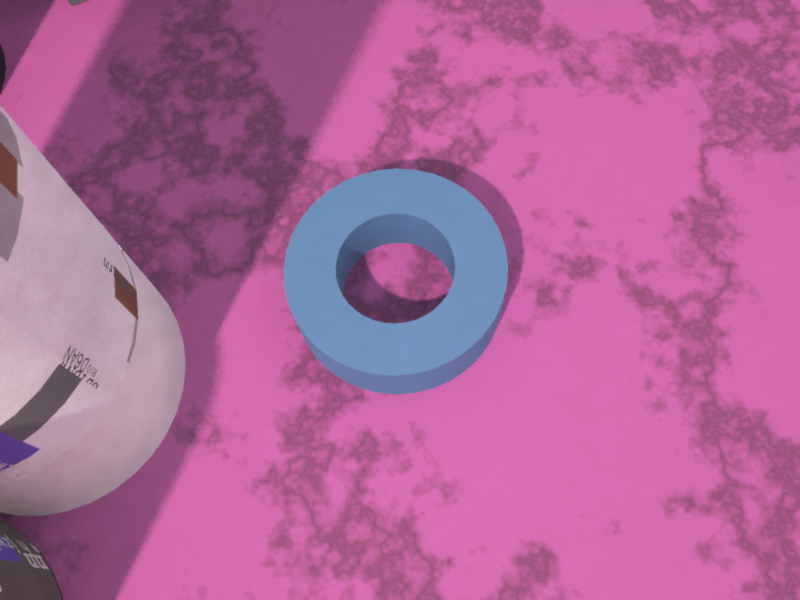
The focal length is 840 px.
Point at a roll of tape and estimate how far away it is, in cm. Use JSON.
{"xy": [371, 226], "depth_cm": 23.3}
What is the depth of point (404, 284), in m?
0.242
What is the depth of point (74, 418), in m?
0.181
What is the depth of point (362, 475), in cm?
22.3
